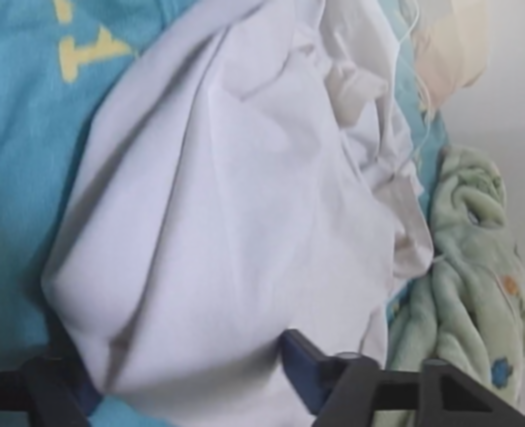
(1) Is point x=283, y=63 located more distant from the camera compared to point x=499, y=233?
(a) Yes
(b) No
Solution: (b) No
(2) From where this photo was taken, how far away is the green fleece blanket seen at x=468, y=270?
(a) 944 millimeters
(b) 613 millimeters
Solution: (b) 613 millimeters
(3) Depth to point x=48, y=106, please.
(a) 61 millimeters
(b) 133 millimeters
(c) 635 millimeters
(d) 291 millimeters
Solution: (b) 133 millimeters
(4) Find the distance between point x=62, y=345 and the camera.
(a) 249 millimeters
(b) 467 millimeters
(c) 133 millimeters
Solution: (c) 133 millimeters
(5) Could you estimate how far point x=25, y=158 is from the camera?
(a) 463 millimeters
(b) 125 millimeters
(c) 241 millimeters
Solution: (b) 125 millimeters
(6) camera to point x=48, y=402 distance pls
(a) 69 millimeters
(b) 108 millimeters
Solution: (a) 69 millimeters
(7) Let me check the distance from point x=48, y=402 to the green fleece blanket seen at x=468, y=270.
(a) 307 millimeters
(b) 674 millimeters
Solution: (b) 674 millimeters
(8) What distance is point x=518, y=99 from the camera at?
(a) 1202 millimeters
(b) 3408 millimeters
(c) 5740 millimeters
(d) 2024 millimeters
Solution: (a) 1202 millimeters
